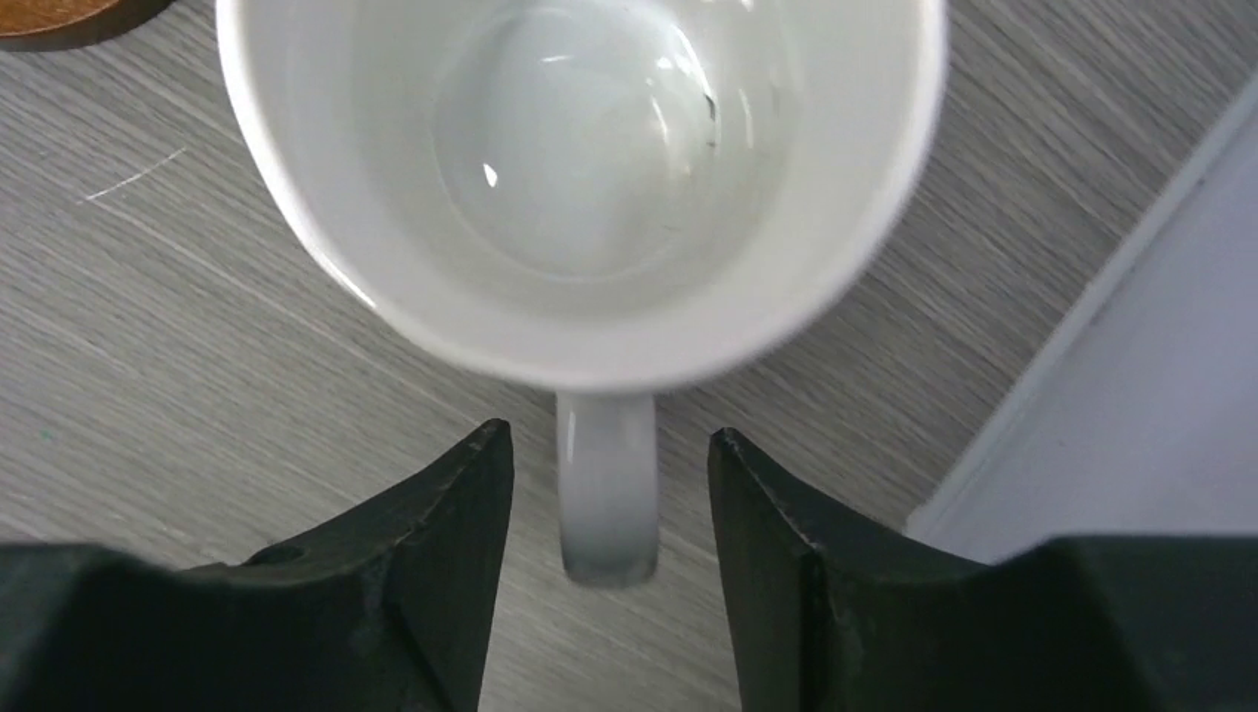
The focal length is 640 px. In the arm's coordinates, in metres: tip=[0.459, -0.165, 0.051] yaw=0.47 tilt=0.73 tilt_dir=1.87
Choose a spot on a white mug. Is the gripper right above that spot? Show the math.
White mug: at (594, 163)
Going straight down, the gripper lands at: (591, 408)
Error right in the picture ≈ 0.000 m
Error up in the picture ≈ 0.065 m
Picture right, in the arm's axes = (cos(yaw), sin(yaw)) = (cos(0.47), sin(0.47)) = (0.892, 0.453)
Picture up, in the arm's axes = (-sin(yaw), cos(yaw)) = (-0.453, 0.892)
Move = error right * picture right + error up * picture up = 0.000 * (0.892, 0.453) + 0.065 * (-0.453, 0.892) = (-0.029, 0.058) m
Target = tip + move = (0.459, -0.165) + (-0.029, 0.058) = (0.430, -0.107) m
Length of the move = sqrt((-0.029)^2 + 0.058^2) = 0.065 m
Lined up (within 0.02 m)? 0.065 >= 0.02, so no
